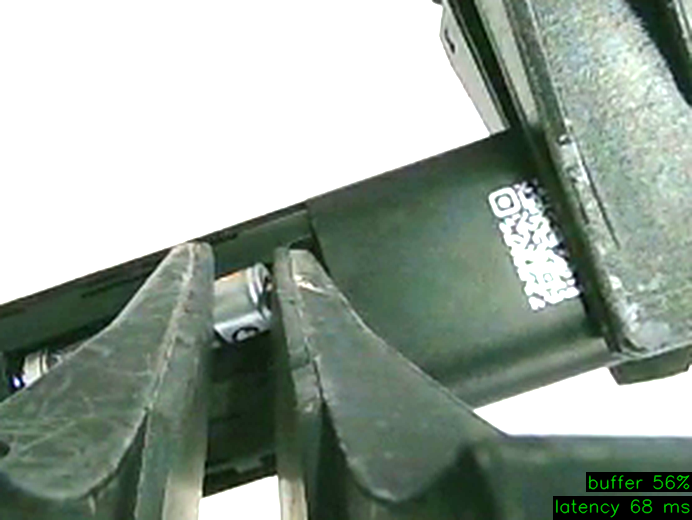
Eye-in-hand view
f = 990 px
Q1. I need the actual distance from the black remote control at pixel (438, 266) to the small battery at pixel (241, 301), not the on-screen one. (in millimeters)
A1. Roughly 29 mm.

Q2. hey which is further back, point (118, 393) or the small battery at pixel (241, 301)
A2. The small battery at pixel (241, 301).

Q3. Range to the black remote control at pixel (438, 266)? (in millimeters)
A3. Roughly 148 mm.

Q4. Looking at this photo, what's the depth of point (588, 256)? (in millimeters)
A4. Roughly 143 mm.

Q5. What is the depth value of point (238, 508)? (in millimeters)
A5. Roughly 403 mm.

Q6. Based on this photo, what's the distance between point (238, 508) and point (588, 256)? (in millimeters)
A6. Roughly 289 mm.

